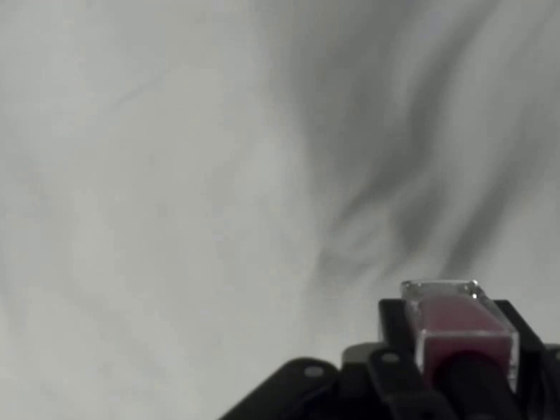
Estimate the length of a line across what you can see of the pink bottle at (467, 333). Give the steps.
True size ≈ 2.7 cm
Opposite edges: (412, 333), (517, 333)
Size in pixels = 517 − 412 = 105 px
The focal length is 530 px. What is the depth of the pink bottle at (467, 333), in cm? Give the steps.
Distance = focal length × true size / size in pixels = 530 × 2.7 / 105 = 13.6 cm
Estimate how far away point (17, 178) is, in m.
0.213
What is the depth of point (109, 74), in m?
0.198
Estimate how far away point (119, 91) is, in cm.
20.0
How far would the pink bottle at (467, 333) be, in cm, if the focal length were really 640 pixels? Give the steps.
Distance = focal length × true size / size in pixels = 640 × 2.7 / 105 = 16.5 cm
